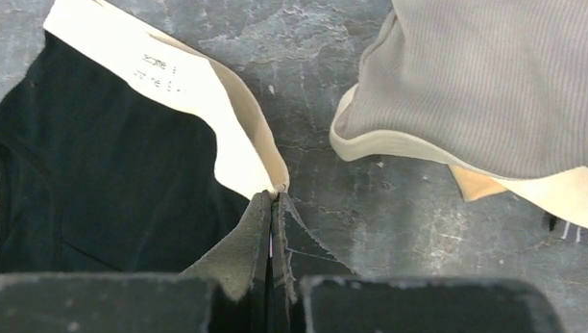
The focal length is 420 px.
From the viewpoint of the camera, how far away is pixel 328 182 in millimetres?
246

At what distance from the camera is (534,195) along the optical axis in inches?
7.81

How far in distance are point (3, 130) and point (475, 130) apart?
32.5 cm

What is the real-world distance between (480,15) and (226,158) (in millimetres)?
140

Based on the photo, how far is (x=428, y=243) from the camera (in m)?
0.232

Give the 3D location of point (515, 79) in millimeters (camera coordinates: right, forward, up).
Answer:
(90, 172, 36)

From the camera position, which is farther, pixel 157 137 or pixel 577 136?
pixel 157 137

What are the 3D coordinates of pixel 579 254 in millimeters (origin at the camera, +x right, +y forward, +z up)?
(143, 214, -44)

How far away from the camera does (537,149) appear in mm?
164

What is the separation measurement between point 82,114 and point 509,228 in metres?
0.280

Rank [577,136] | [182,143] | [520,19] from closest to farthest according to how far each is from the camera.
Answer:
[577,136]
[520,19]
[182,143]

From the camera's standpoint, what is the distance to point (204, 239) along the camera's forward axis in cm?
26.0

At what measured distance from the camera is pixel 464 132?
0.170 m

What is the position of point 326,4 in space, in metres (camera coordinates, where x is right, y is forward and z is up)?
(0.019, 0.246, 0.097)

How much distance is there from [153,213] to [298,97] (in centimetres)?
12.2

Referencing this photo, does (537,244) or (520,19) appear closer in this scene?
(520,19)

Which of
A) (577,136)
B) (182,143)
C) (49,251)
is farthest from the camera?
(49,251)

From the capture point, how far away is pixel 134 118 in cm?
27.6

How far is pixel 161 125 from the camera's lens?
10.65 inches

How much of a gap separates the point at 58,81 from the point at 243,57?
0.144m

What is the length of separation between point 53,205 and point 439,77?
270mm

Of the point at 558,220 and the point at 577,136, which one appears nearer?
the point at 577,136

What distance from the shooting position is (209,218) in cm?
26.0
